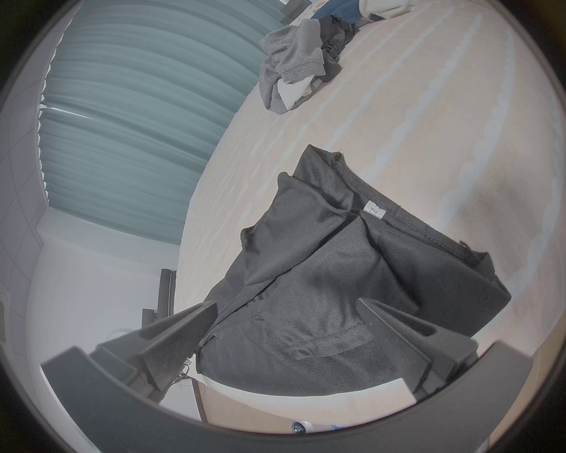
the depth at the surface at [263, 279]? (Unit: cm) Round it. 19 centimeters.
In three-dimensional space, how far apart are the surface at [394, 170] and the surface at [355, 267]? (Unit: cm) Round it. 9 centimeters.
Between the surface at [276, 208] and the surface at [394, 170], which is nearer the lens? The surface at [394, 170].
Does the surface at [190, 108] lie beyond 40 centimeters of the camera? Yep.
How far into the scene is the surface at [346, 349], counting from the camera? (Unit: cm) Round it. 9 centimeters.
Pick the nearer of the surface at [355, 267] and the surface at [215, 152]. The surface at [355, 267].
